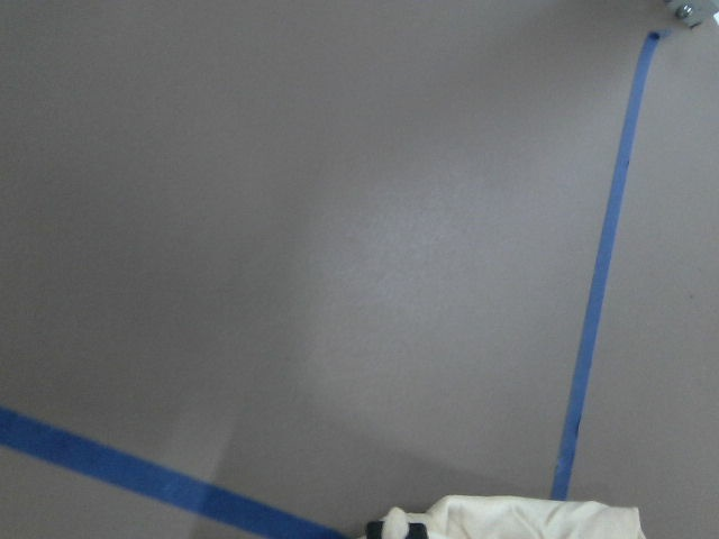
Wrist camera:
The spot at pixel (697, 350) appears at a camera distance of twelve inches.
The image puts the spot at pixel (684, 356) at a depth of twelve inches.
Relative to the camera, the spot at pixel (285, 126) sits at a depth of nine inches.
